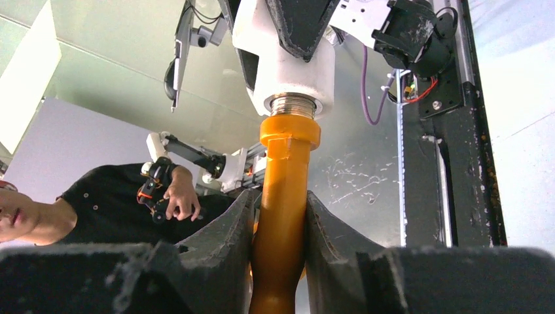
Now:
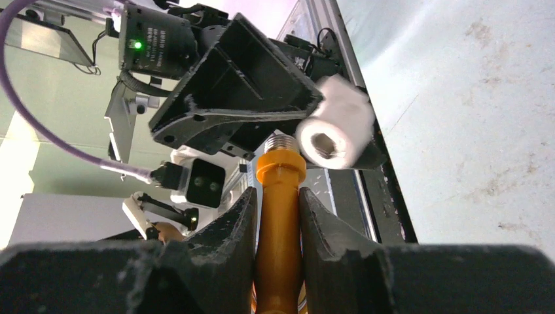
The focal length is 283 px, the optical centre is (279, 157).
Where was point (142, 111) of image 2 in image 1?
[203, 44]
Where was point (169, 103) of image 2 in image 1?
moved
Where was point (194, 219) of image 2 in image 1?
[218, 168]
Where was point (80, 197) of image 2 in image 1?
[99, 115]
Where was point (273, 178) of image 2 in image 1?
moved
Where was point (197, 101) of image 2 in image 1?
moved
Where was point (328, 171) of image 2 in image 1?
[403, 160]
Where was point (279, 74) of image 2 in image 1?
moved
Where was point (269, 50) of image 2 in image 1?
moved
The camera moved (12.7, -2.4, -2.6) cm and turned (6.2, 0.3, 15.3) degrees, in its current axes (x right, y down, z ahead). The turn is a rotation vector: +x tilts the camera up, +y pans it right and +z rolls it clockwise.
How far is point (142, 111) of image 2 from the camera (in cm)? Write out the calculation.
Same point in image 1: (203, 44)
Lens distortion: small
Corrected for the turn = (203, 44) rotated by (-6.2, -0.3, -15.3) degrees = (182, 101)
Shift in x = 182 - 142 = 40 px
Pixels from centre = 182 - 279 = -97 px
Depth = (focal length * move right - pixels from centre * move ahead) / shift = (283 * 12.7 - (-97) * (-2.6)) / 40 = (3594.1 - 252.2) / 40 = 3341.9 / 40 = 83.5 cm
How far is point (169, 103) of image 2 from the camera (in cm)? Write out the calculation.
Same point in image 1: it moved, so can't triangulate
Estimated depth ≈ 18.4 cm
